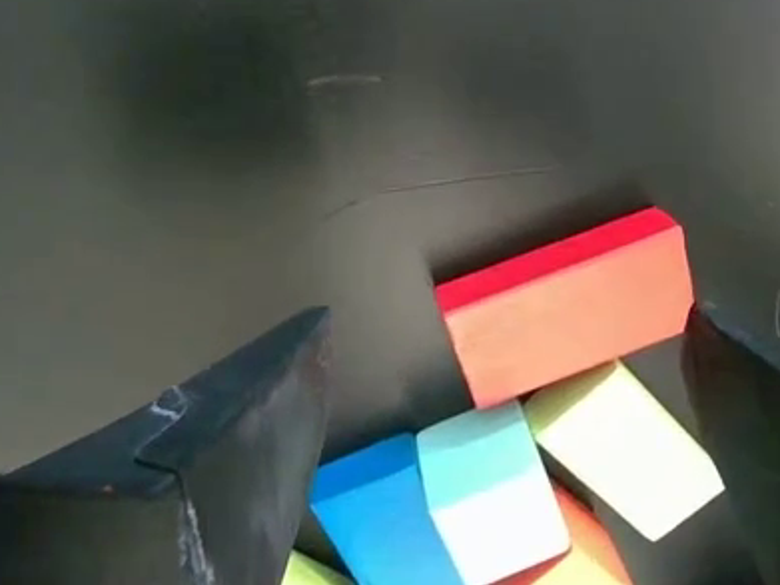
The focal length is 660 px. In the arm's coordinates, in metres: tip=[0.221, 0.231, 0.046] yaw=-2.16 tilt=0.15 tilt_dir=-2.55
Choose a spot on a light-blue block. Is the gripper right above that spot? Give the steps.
Light-blue block: at (489, 492)
Spot straight below the gripper: (477, 218)
Offset right in the picture ≈ -0.002 m
Offset up in the picture ≈ -0.059 m
Picture right, in the arm's axes = (cos(yaw), sin(yaw)) = (cos(-2.16), sin(-2.16)) = (-0.556, -0.831)
Picture up, in the arm's axes = (-sin(yaw), cos(yaw)) = (0.831, -0.556)
Move = offset right × picture right + offset up × picture up = -0.002 × (-0.556, -0.831) + (-0.059) × (0.831, -0.556) = (-0.048, 0.034) m
Target = tip + move = (0.221, 0.231) + (-0.048, 0.034) = (0.173, 0.265) m
Distance to move = √((-0.048)² + 0.034²) = 0.059 m
Lined up (within 0.02 m)? 0.059 ≥ 0.02, so no
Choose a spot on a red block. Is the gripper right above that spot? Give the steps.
Red block: at (547, 314)
Spot straight below the gripper: (477, 218)
Offset right in the picture ≈ 0.014 m
Offset up in the picture ≈ -0.019 m
Picture right, in the arm's axes = (cos(yaw), sin(yaw)) = (cos(-2.16), sin(-2.16)) = (-0.556, -0.831)
Picture up, in the arm's axes = (-sin(yaw), cos(yaw)) = (0.831, -0.556)
Move = offset right × picture right + offset up × picture up = 0.014 × (-0.556, -0.831) + (-0.019) × (0.831, -0.556) = (-0.024, -0.001) m
Target = tip + move = (0.221, 0.231) + (-0.024, -0.001) = (0.197, 0.230) m
Distance to move = √((-0.024)² + (-0.001)²) = 0.024 m
Lined up (within 0.02 m)? 0.024 ≥ 0.02, so no
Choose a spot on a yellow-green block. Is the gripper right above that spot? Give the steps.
Yellow-green block: at (599, 422)
Spot straight below the gripper: (477, 218)
Offset right in the picture ≈ 0.031 m
Offset up in the picture ≈ -0.053 m
Picture right, in the arm's axes = (cos(yaw), sin(yaw)) = (cos(-2.16), sin(-2.16)) = (-0.556, -0.831)
Picture up, in the arm's axes = (-sin(yaw), cos(yaw)) = (0.831, -0.556)
Move = offset right × picture right + offset up × picture up = 0.031 × (-0.556, -0.831) + (-0.053) × (0.831, -0.556) = (-0.061, 0.004) m
Target = tip + move = (0.221, 0.231) + (-0.061, 0.004) = (0.160, 0.235) m
Distance to move = √((-0.061)² + 0.004²) = 0.061 m
Lined up (within 0.02 m)? 0.061 ≥ 0.02, so no
